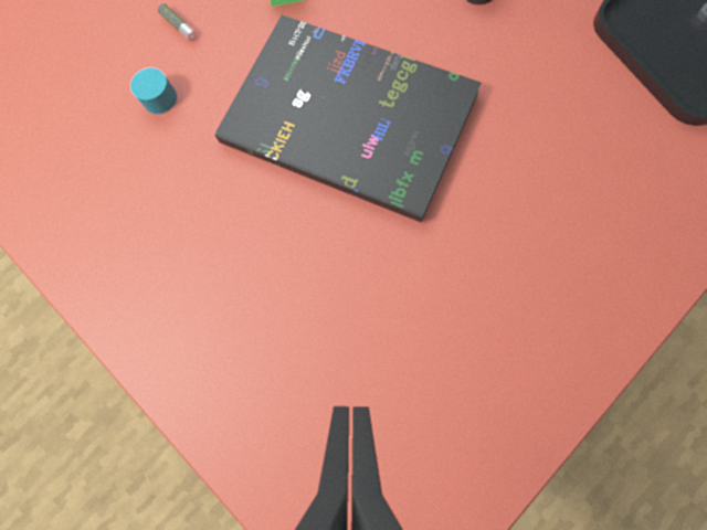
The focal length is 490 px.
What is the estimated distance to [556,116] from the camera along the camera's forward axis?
1.317ft

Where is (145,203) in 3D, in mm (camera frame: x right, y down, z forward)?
(-171, -50, 406)

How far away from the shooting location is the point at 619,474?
0.97 m

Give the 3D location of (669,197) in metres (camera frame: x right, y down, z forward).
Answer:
(0.242, -0.052, 0.378)

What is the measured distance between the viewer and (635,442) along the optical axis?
98.4 centimetres

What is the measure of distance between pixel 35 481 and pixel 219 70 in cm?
103.4

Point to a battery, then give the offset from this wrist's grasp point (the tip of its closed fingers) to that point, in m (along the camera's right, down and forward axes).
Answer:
(177, 22), offset (-0.156, -0.258, 0.314)

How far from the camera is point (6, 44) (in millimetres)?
457

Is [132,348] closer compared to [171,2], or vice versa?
[132,348]

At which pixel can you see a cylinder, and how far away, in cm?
[154,91], 40.7 cm

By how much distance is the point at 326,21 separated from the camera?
17.32 inches

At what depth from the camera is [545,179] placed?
0.39 metres

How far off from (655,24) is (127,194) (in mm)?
463

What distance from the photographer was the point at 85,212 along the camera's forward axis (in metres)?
0.41

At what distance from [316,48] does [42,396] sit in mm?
1049

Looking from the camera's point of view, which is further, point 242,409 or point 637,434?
point 637,434

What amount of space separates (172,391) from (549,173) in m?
0.33

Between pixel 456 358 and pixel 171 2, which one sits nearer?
pixel 456 358

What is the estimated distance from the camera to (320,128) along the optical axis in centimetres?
39.7

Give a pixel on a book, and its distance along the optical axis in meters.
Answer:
[350,116], 0.398 meters
